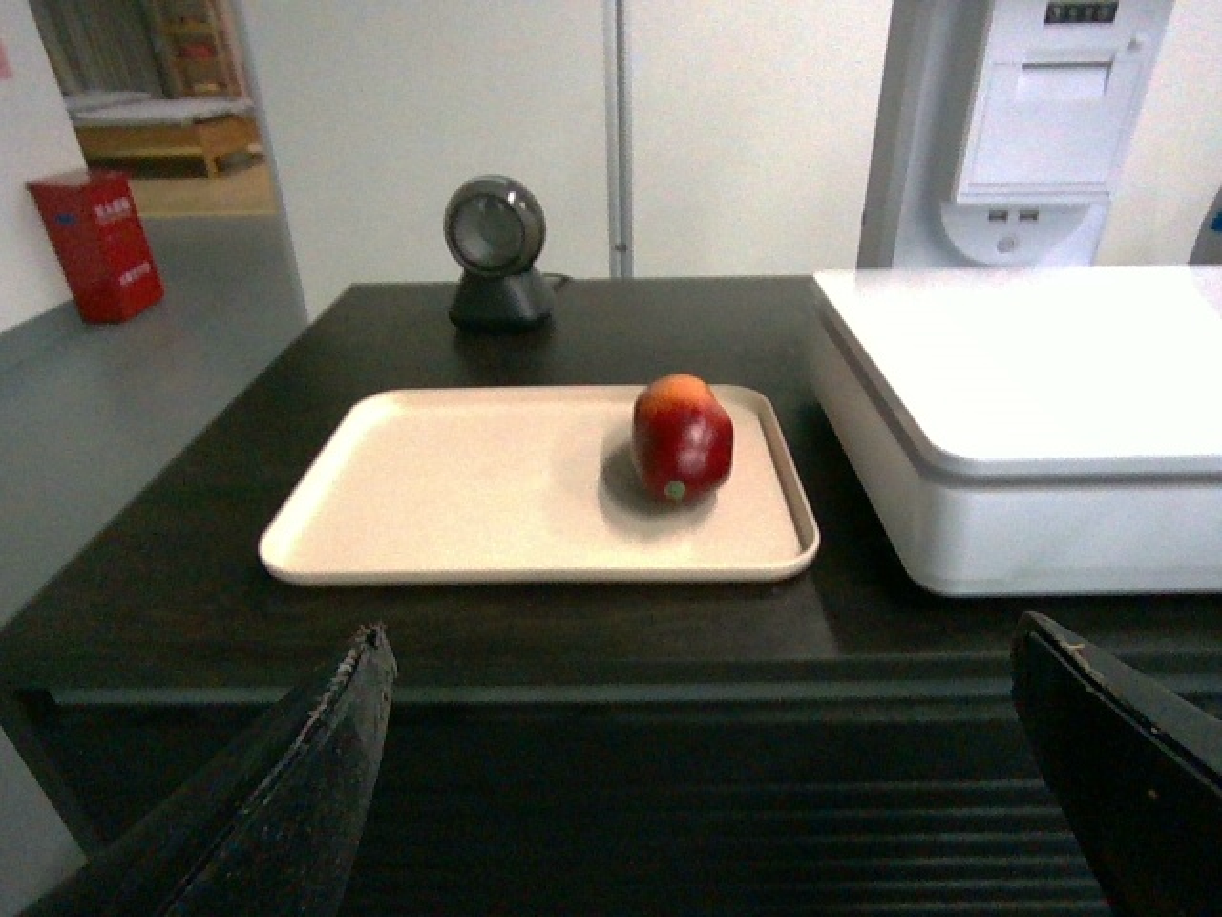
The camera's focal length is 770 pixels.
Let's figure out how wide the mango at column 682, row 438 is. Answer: 5.8 cm.
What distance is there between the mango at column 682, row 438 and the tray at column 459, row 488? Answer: 14.9 cm.
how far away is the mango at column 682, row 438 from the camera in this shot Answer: 42.6 cm.
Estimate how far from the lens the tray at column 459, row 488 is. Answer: 48.0 cm.
